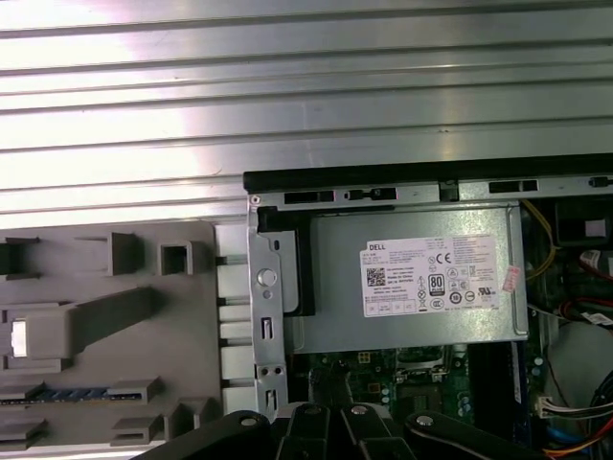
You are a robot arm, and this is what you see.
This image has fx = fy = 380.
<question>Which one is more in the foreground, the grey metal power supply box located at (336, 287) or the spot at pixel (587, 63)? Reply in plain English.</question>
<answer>Looks like the grey metal power supply box located at (336, 287).</answer>
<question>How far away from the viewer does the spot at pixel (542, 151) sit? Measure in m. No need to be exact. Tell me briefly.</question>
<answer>Approximately 0.38 m.</answer>
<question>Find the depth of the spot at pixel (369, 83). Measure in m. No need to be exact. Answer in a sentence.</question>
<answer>The camera is 0.38 m from the spot at pixel (369, 83).</answer>
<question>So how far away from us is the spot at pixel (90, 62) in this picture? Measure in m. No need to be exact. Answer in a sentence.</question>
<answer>It's about 0.38 m away.</answer>
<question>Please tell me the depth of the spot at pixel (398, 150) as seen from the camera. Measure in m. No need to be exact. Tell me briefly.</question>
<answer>0.38 m or so.</answer>
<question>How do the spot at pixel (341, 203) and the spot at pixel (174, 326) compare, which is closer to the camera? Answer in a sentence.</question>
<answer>That's the spot at pixel (341, 203).</answer>
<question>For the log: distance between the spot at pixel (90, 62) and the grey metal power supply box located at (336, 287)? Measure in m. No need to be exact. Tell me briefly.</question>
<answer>Best guess: 0.35 m.</answer>
